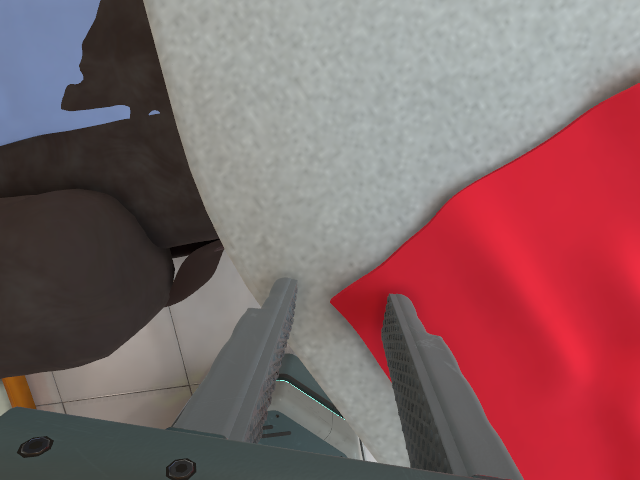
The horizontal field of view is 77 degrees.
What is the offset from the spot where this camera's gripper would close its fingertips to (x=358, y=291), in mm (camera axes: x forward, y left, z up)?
(10, -11, 7)

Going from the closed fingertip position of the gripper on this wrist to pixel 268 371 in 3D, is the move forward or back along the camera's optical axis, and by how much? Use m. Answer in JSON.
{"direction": "back", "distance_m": 0.084}

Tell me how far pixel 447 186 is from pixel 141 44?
58.0 centimetres

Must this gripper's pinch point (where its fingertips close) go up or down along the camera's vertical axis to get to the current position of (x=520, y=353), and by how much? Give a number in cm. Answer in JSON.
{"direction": "down", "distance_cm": 2.7}

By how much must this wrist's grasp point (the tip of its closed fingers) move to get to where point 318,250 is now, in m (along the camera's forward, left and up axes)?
(0.014, 0.011, 0.029)

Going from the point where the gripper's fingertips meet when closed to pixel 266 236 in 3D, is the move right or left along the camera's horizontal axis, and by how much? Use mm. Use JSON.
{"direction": "left", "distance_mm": 40}

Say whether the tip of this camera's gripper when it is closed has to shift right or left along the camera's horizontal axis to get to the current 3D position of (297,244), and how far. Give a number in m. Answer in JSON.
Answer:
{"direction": "left", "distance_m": 0.023}

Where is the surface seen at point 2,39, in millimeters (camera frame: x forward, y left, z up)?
(606, 482, 305)

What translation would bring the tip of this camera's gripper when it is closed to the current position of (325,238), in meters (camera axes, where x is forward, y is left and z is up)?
(0.012, 0.007, 0.036)

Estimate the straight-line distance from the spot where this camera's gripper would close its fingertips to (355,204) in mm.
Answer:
55

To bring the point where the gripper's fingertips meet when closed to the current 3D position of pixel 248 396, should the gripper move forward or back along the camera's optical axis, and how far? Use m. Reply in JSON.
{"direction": "back", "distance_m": 0.101}

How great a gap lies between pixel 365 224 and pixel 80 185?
0.605 meters

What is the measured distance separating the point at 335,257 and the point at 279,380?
0.884 meters

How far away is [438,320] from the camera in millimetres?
220

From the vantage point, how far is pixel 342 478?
6.7 cm

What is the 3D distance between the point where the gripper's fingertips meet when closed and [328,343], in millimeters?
35

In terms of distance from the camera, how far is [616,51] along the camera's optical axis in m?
0.191

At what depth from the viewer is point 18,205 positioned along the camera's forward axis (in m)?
0.541

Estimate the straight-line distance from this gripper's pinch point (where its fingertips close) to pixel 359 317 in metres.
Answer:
0.020

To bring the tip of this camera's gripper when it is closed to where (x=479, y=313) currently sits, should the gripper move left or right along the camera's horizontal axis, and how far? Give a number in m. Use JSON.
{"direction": "right", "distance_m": 0.076}
